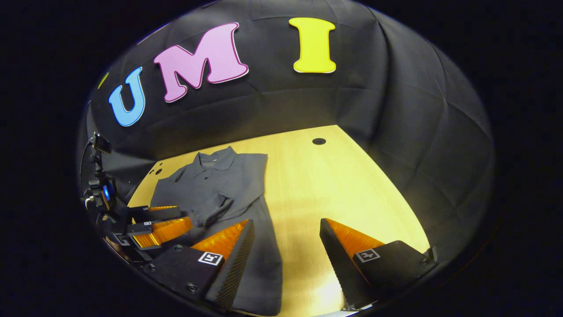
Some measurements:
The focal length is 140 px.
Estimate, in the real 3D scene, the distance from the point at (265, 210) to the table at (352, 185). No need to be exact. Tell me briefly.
About 224 mm.
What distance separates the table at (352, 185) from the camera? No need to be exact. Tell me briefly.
323 mm, roughly.
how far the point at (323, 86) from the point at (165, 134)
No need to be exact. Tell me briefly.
My estimate is 757 mm.
